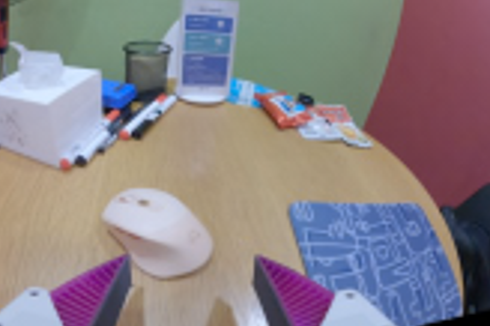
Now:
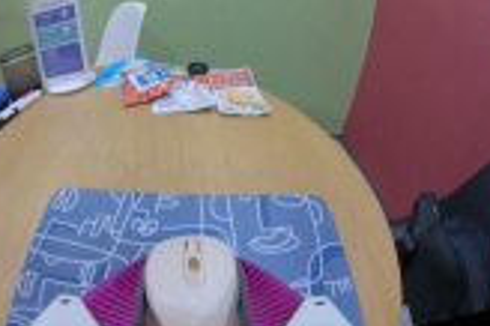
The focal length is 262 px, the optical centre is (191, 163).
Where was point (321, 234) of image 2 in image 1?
[426, 225]
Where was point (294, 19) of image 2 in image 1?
[327, 52]
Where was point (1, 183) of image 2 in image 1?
[212, 197]
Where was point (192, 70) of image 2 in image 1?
[303, 101]
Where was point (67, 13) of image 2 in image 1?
[223, 25]
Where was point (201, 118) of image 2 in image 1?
[338, 146]
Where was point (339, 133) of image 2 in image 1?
hidden
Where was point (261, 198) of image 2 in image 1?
[399, 205]
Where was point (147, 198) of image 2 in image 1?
[353, 207]
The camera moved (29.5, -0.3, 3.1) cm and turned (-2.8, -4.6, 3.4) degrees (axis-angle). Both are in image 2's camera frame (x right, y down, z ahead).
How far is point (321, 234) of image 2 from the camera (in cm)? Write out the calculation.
Same point in image 1: (426, 225)
Lens distortion: too large to triangulate
Depth ≈ 22.9 cm
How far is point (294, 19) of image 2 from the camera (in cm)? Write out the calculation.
Same point in image 1: (327, 52)
Lens distortion: too large to triangulate
Depth ≈ 109.5 cm
